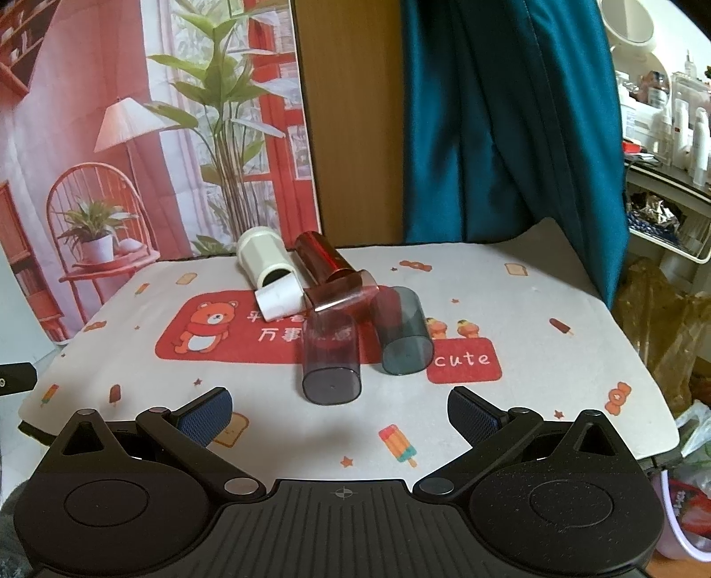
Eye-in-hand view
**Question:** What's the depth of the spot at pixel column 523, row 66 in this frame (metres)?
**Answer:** 0.322 meters

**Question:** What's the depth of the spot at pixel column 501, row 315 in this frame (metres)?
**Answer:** 0.447 meters

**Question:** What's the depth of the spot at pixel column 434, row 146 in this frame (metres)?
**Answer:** 0.522 meters

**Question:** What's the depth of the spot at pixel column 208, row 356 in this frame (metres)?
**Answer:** 0.439 meters

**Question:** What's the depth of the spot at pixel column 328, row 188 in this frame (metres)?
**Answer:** 0.796 meters

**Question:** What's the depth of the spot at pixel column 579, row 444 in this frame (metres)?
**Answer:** 0.063 meters

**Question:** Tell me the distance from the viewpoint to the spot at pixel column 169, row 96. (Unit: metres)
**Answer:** 0.620 meters

